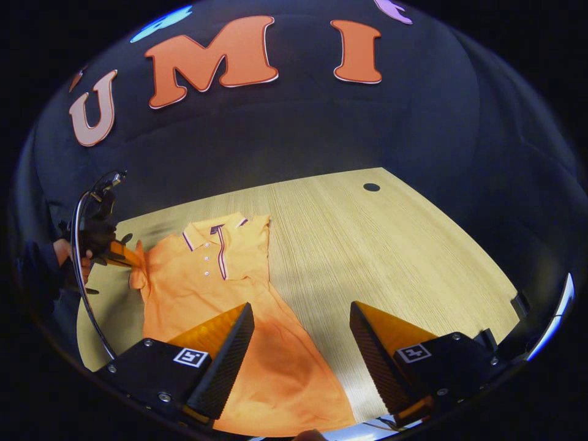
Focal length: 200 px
Is it the spot at x=372, y=314 or the spot at x=383, y=263 that's farther from the camera?
the spot at x=383, y=263

Is it the spot at x=211, y=106 or the spot at x=351, y=356 that's farther from the camera?
the spot at x=211, y=106

Is it the spot at x=391, y=196 or the spot at x=264, y=86 that's farther from the camera?
the spot at x=391, y=196

Let me know the depth of the spot at x=307, y=209.
19.7 inches

How far do you reckon the spot at x=351, y=356 is from the spot at x=307, y=209?
15.4 inches

Please give distance of the spot at x=383, y=263 from the spot at x=391, y=196.
10.5 inches

